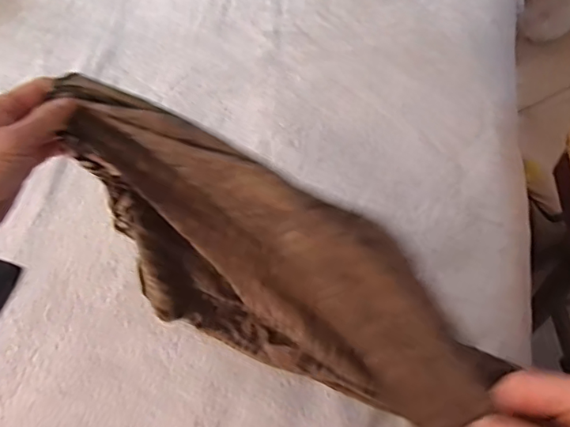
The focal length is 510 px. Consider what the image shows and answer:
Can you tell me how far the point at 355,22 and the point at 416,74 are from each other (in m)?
0.14

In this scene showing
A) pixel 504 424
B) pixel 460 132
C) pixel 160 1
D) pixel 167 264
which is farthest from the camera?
pixel 160 1

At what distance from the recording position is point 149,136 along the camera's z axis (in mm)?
376

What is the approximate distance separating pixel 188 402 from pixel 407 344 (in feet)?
1.08

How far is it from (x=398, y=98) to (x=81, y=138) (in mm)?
485

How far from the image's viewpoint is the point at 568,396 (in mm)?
267

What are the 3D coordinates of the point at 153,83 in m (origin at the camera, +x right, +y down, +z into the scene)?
(-0.207, -0.206, 0.791)

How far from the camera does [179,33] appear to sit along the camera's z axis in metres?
0.84

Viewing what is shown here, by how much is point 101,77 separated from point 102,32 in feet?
0.34

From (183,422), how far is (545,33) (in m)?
1.54

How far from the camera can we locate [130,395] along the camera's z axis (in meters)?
0.57

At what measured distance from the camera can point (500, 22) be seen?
2.701 feet

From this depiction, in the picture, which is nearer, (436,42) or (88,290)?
(88,290)

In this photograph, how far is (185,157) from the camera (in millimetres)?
379

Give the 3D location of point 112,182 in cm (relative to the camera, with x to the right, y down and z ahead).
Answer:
(-15.7, -2.9, 45.8)

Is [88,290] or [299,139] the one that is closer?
[88,290]

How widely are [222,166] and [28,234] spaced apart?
43.3 centimetres

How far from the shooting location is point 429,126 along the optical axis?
71.9 centimetres

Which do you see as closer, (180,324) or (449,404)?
(449,404)

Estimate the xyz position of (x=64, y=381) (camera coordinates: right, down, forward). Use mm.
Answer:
(-251, 190, 580)

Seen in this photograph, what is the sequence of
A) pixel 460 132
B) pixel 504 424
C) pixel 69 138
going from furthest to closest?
1. pixel 460 132
2. pixel 69 138
3. pixel 504 424

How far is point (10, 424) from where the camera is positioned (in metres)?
0.56

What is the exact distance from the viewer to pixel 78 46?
33.03 inches
